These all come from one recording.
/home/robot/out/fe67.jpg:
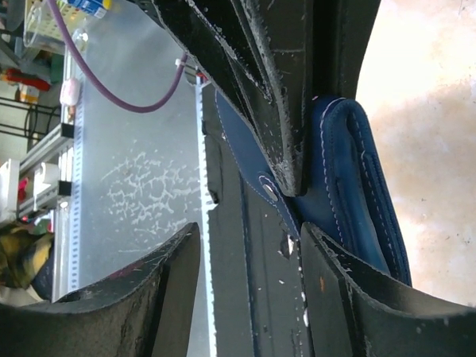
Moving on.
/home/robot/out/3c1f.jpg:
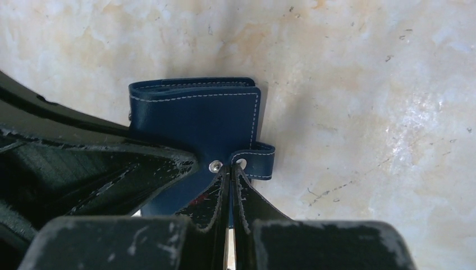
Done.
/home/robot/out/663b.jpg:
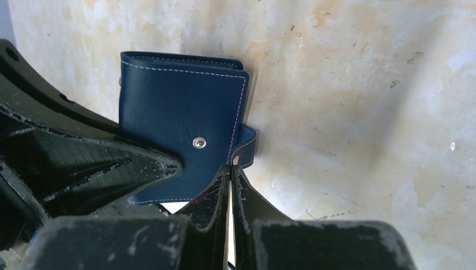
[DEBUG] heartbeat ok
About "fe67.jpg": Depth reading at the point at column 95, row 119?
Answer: Looks like 66.0 cm.
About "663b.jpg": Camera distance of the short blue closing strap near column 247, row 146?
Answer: Close to 15.8 cm.
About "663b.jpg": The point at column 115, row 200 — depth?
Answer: Looks like 15.1 cm.
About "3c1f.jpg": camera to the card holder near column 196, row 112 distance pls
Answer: About 13.6 cm.
